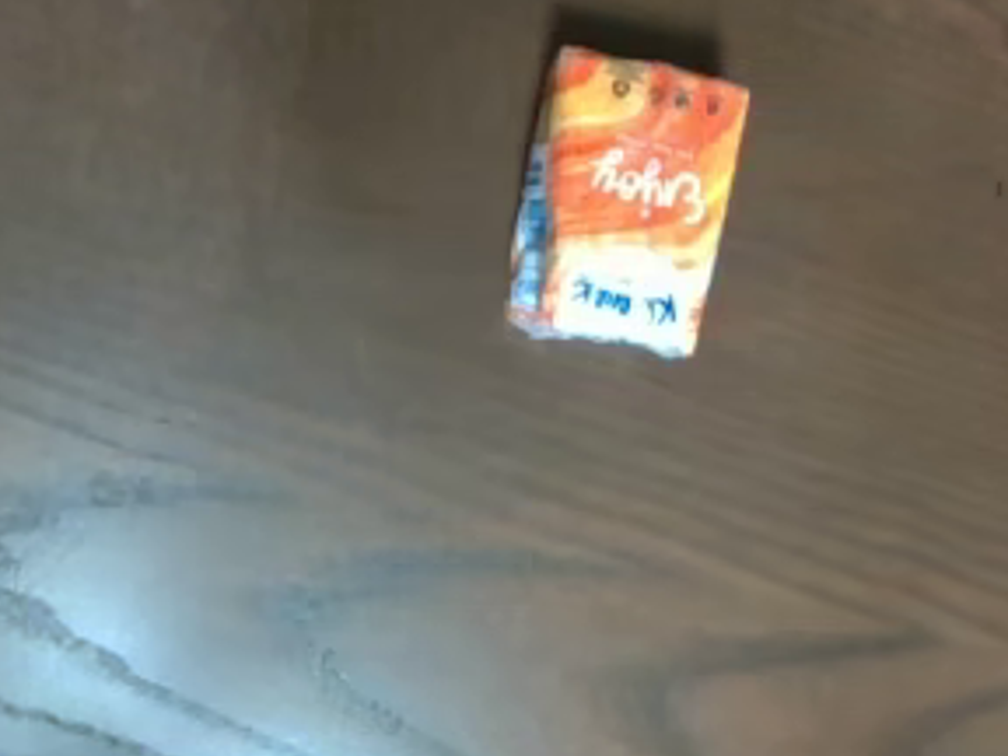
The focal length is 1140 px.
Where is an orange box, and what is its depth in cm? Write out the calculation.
Position in the image: (638, 145)
Endpoints: (598, 336), (652, 65)
Apparent size = sqrt((652 - 598)^2 + (336 - 65)^2) = 276 px
Real size: about 7.2 cm
Distance = focal length * real size / apparent size = 1140 * 7.2 / 276 = 29.7 cm
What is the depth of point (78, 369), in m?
0.308
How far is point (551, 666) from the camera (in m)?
0.352
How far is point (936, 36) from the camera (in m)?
0.346
